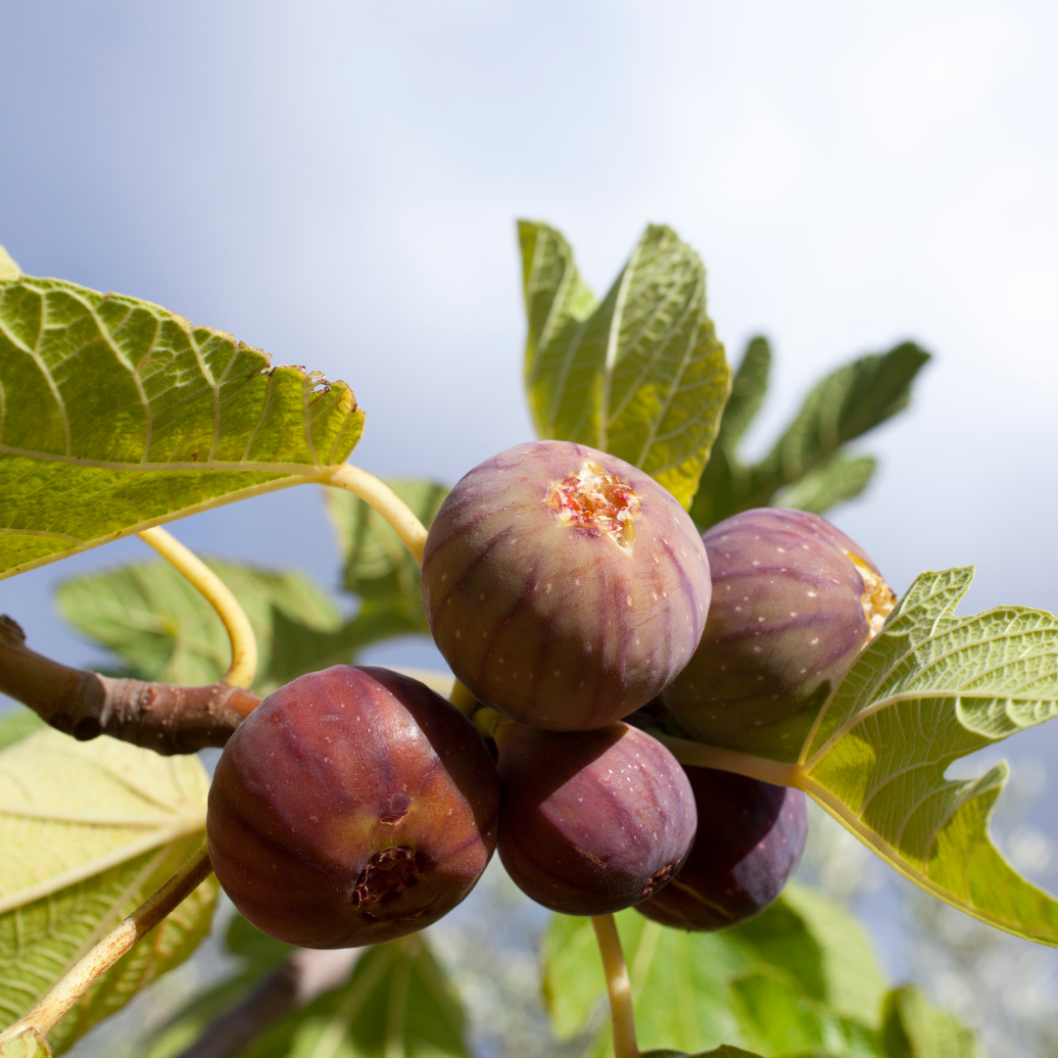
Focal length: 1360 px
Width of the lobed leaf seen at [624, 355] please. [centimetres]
About 4.2 centimetres across.
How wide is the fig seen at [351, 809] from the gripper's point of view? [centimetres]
Just about 4.4 centimetres.
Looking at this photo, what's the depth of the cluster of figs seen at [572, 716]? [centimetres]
The camera is 20.7 centimetres from the cluster of figs seen at [572, 716].
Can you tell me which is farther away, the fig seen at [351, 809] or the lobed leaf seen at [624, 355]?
The more distant is the lobed leaf.
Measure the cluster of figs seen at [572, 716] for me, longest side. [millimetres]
That's around 110 millimetres.
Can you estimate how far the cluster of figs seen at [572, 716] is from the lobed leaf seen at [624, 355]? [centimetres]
About 10.3 centimetres, straight-line.
